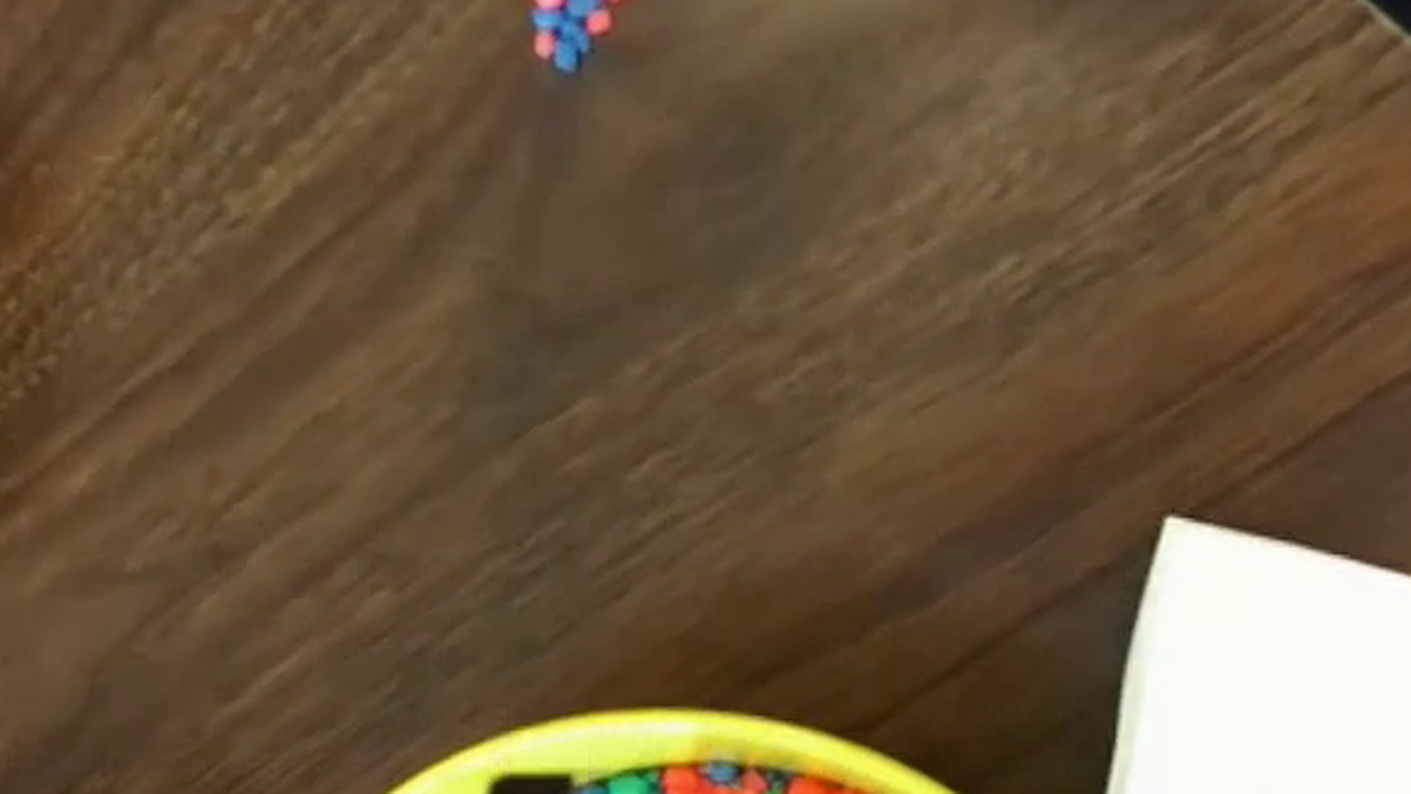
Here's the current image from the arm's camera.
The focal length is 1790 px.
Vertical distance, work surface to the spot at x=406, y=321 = 0 cm.
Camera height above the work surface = 34 cm.
